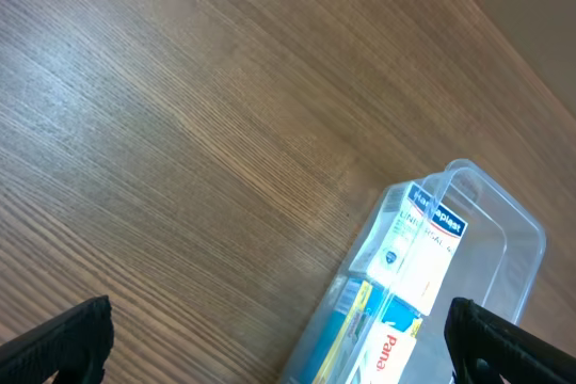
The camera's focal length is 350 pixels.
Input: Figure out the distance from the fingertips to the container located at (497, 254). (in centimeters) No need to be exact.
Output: 34 cm
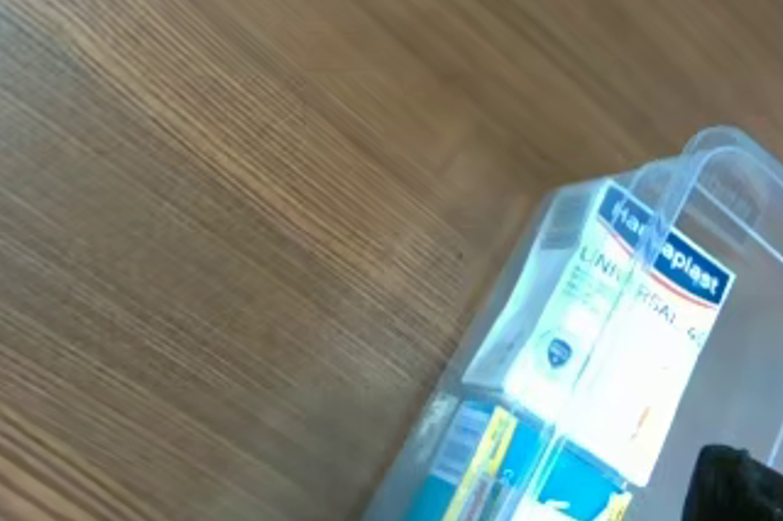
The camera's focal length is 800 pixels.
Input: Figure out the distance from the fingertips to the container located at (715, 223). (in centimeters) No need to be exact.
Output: 31 cm
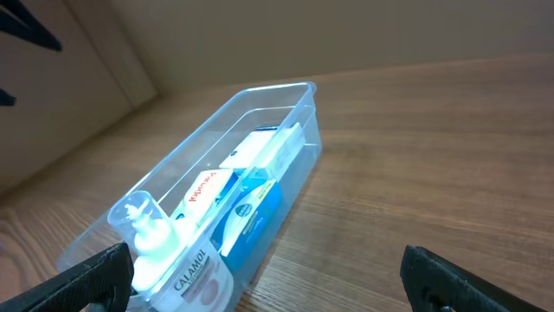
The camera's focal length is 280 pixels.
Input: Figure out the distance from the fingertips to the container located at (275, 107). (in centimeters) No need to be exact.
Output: 34 cm
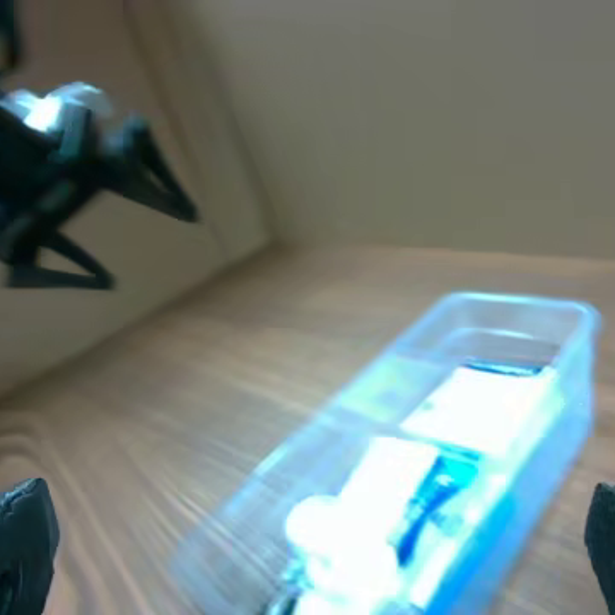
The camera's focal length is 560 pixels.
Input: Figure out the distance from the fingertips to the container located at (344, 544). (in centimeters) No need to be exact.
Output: 18 cm
